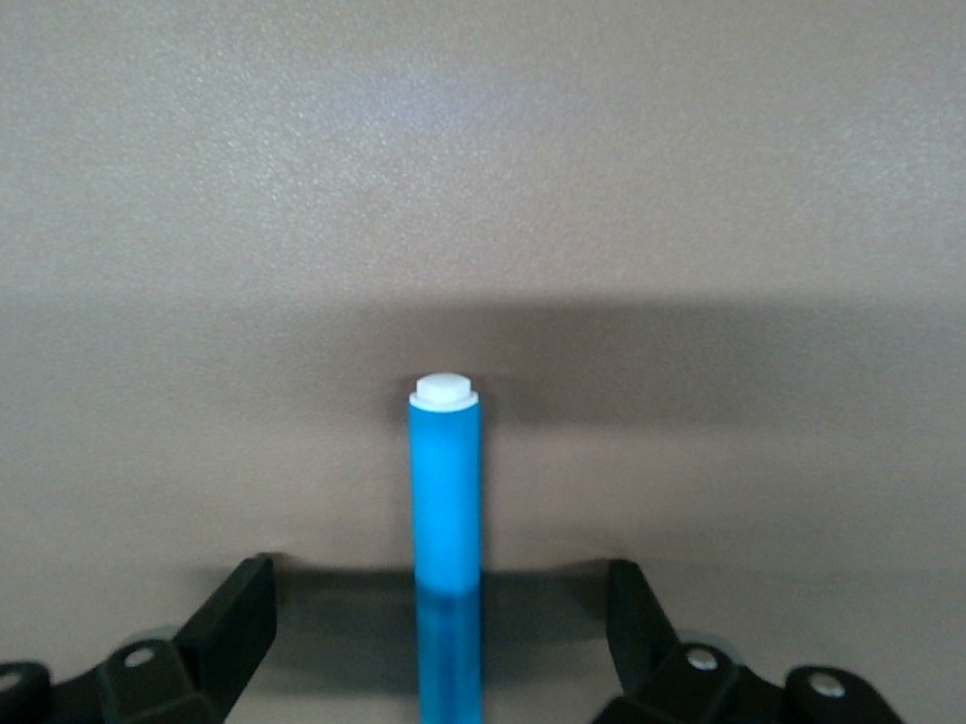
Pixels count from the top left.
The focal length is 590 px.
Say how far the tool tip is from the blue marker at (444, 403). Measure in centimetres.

Approximately 6 cm

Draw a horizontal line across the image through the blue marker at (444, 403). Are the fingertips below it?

Yes

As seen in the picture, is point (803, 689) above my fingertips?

No

